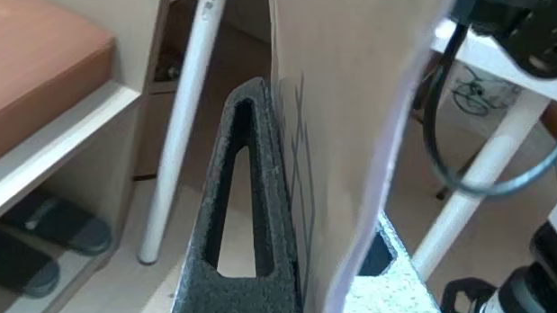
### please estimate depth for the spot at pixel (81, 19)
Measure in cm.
92.0 centimeters

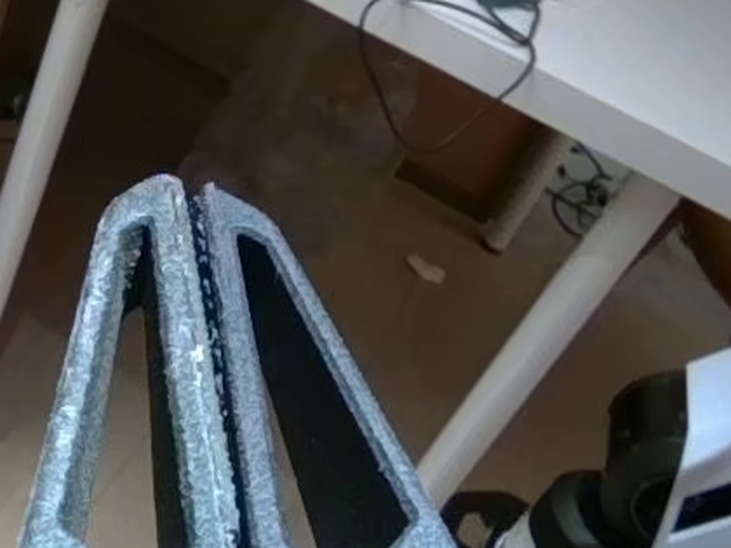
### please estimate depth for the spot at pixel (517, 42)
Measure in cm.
84.7 centimeters

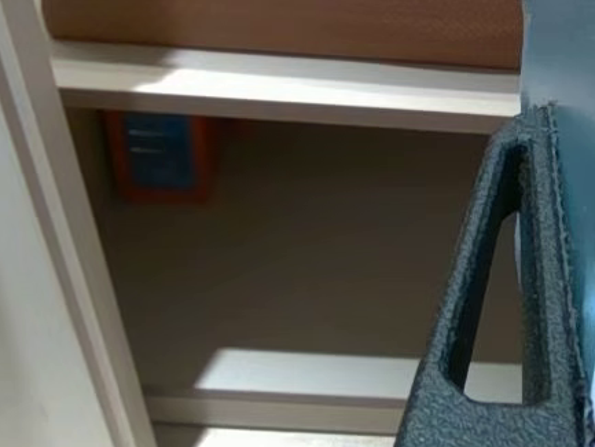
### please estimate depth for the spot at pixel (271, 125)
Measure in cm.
118.9 centimeters

